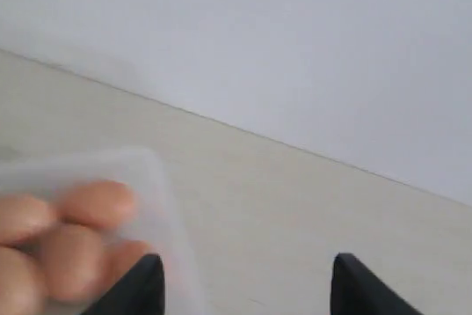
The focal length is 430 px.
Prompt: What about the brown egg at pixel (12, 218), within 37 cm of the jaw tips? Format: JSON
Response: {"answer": true}

